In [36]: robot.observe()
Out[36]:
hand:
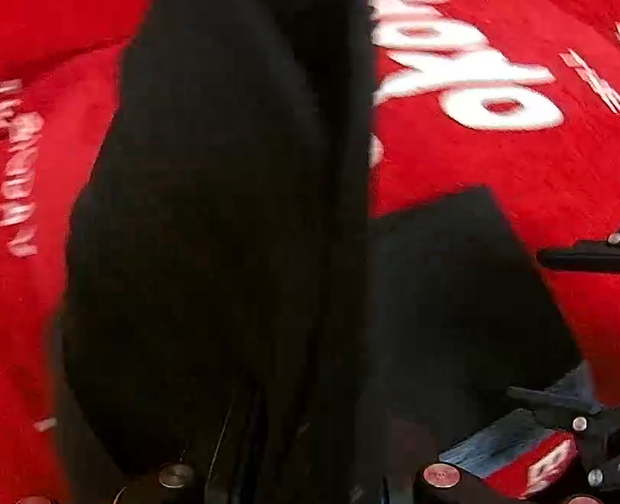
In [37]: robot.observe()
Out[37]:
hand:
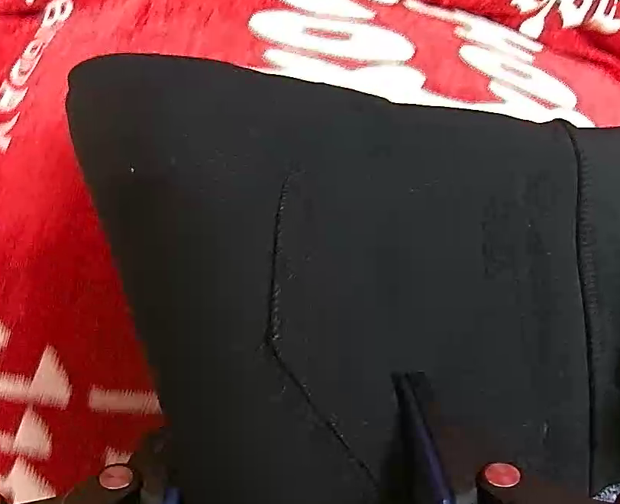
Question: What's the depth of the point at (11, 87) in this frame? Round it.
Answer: 29 cm

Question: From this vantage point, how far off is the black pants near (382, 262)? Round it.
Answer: 13 cm

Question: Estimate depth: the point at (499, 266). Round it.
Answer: 15 cm

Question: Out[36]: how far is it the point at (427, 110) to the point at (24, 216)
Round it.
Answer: 37 cm

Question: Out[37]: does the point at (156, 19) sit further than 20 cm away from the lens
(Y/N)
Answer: Y

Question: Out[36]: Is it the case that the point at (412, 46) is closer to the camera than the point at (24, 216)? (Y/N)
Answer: N

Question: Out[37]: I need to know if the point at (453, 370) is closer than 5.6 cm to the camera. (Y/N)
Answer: N

